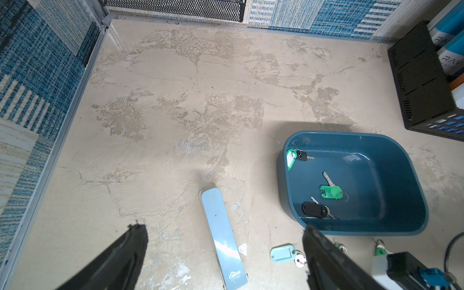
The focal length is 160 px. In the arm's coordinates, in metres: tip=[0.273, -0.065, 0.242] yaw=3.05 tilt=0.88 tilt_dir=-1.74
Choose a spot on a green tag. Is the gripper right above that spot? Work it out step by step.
Green tag: pixel (292, 155)
Going straight down, the gripper lands at: (215, 221)
Offset right in the picture ≈ 0.162 m
Offset up in the picture ≈ 0.116 m
Picture right, in the arm's axes = (cos(yaw), sin(yaw)) = (cos(3.05), sin(3.05)) = (-0.996, 0.091)
Picture up, in the arm's axes = (-sin(yaw), cos(yaw)) = (-0.091, -0.996)
Move = offset right · picture right + offset up · picture up = 0.162 · (-0.996, 0.091) + 0.116 · (-0.091, -0.996) = (-0.172, -0.101) m
Goal = tip + move = (0.273, -0.065) + (-0.172, -0.101) = (0.101, -0.166) m
Length of the move = √((-0.172)² + (-0.101)²) = 0.199 m
Lined up (within 0.02 m)? 0.199 ≥ 0.02, so no
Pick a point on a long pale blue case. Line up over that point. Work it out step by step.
Long pale blue case: pixel (234, 275)
Going straight down, the gripper lands at: (215, 221)
Offset right in the picture ≈ 0.029 m
Offset up in the picture ≈ -0.066 m
Picture right, in the arm's axes = (cos(yaw), sin(yaw)) = (cos(3.05), sin(3.05)) = (-0.996, 0.091)
Picture up, in the arm's axes = (-sin(yaw), cos(yaw)) = (-0.091, -0.996)
Move = offset right · picture right + offset up · picture up = 0.029 · (-0.996, 0.091) + (-0.066) · (-0.091, -0.996) = (-0.023, 0.068) m
Goal = tip + move = (0.273, -0.065) + (-0.023, 0.068) = (0.250, 0.003) m
Length of the move = √((-0.023)² + 0.068²) = 0.072 m
Lined up to begin with (within 0.02 m)? 0.072 ≥ 0.02, so no
